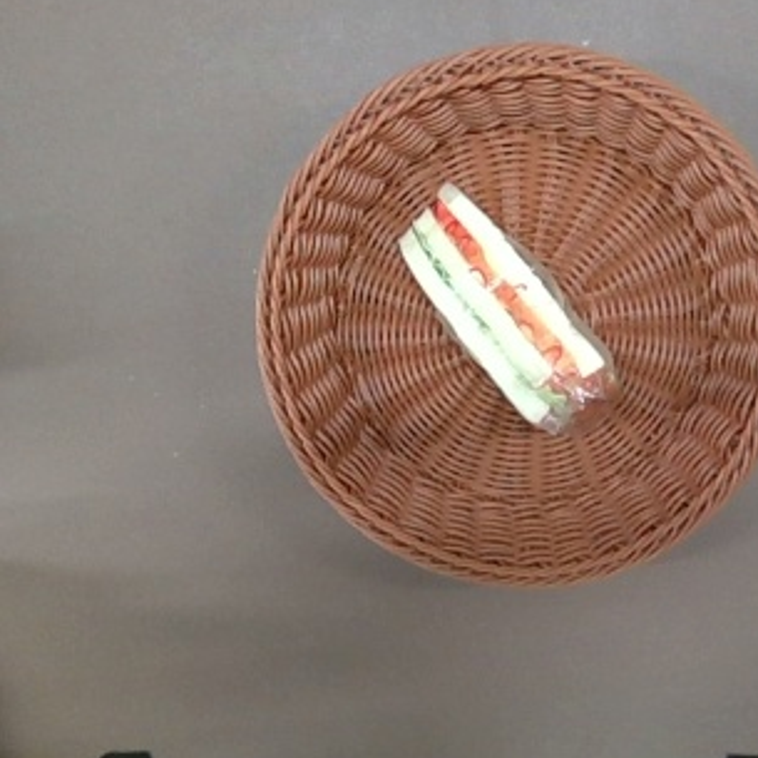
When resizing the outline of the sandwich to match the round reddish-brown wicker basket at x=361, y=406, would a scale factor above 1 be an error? no
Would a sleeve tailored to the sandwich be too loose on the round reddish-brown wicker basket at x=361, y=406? no
